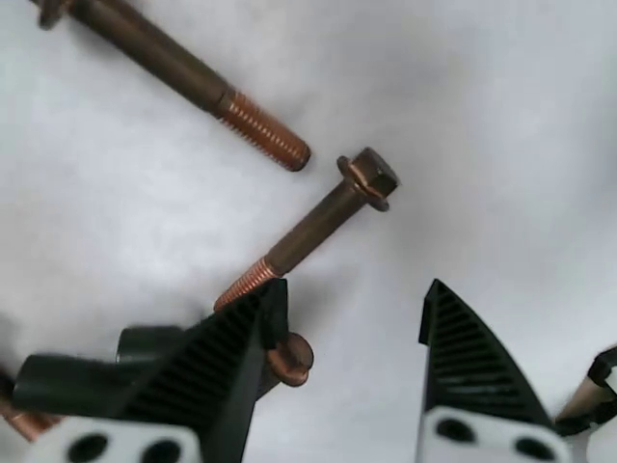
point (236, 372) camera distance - 9.5 centimetres
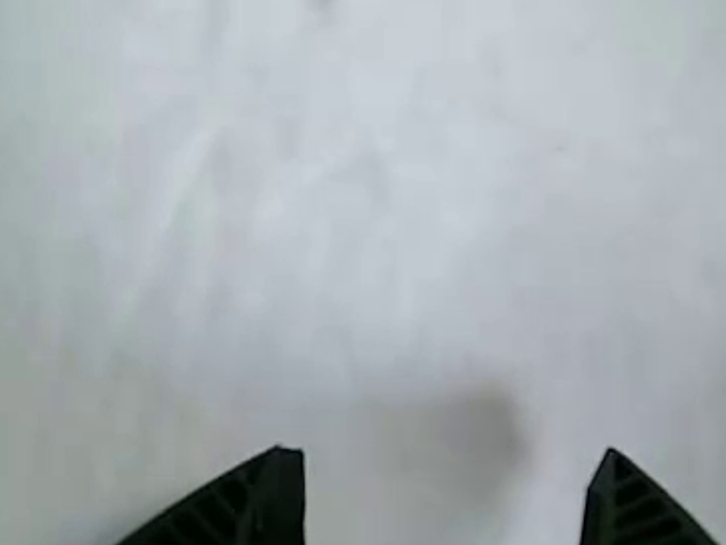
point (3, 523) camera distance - 13.9 centimetres
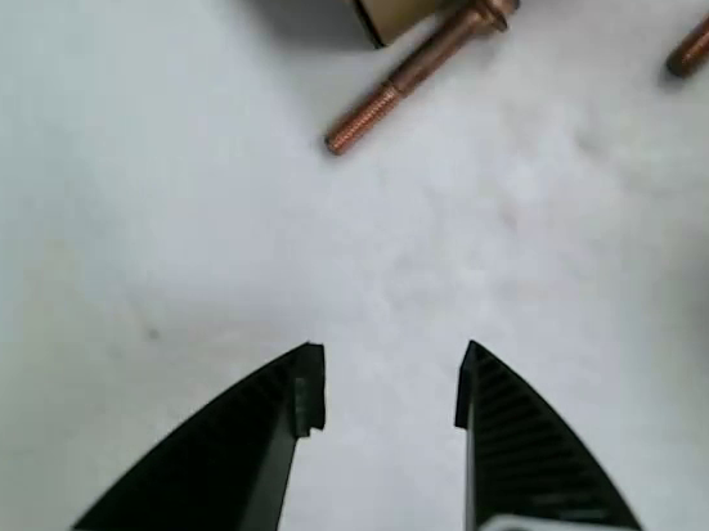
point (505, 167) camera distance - 19.6 centimetres
